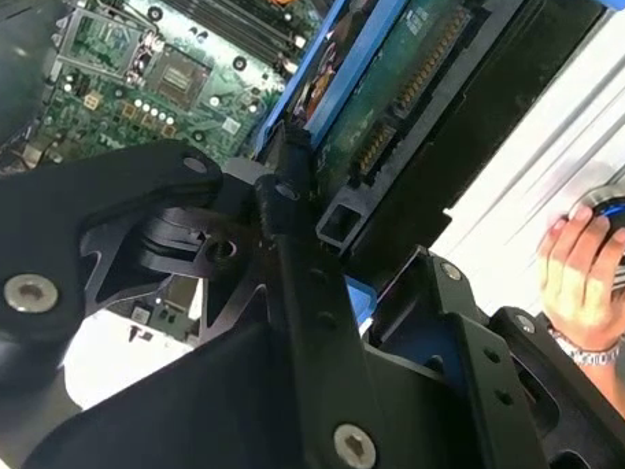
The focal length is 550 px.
The segment joining the surface at (479, 427) and the surface at (261, 317) has a length of 3.9 centimetres.
Seen from the camera, the surface at (518, 395) lies at a depth of 9.1 centimetres.
Relative to the camera, the surface at (261, 317) sits at a depth of 9.5 centimetres.
Of the surface at (506, 200) and the surface at (463, 124), the one farther from the camera is the surface at (506, 200).
The z-distance from the camera to the surface at (23, 379) is 6.8 centimetres.
From the viewpoint of this photo, the surface at (381, 358) is 9.5 centimetres away.
The estimated depth of the surface at (479, 427) from the camera is 8.1 centimetres.
